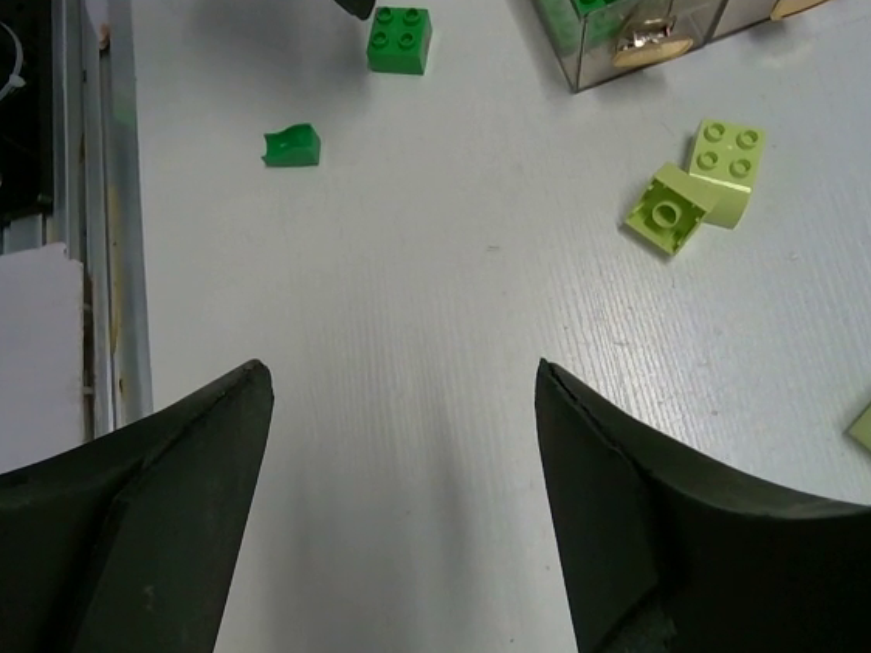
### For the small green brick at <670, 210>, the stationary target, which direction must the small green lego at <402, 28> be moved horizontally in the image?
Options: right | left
right

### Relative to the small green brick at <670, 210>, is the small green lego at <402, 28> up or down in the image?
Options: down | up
up

